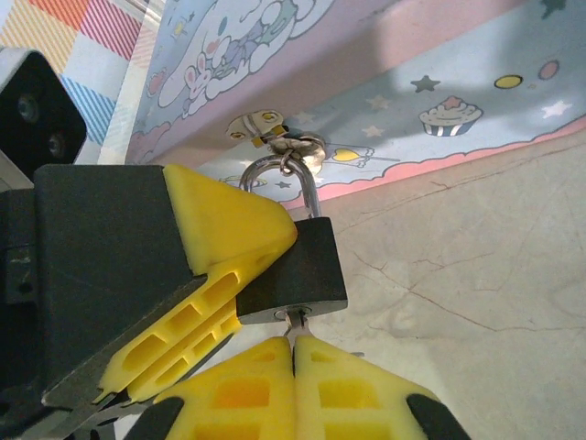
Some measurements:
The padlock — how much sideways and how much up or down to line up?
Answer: Right: 0.1 inches; up: 0.5 inches
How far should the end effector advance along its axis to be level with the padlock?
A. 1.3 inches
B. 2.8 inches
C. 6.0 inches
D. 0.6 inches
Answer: D
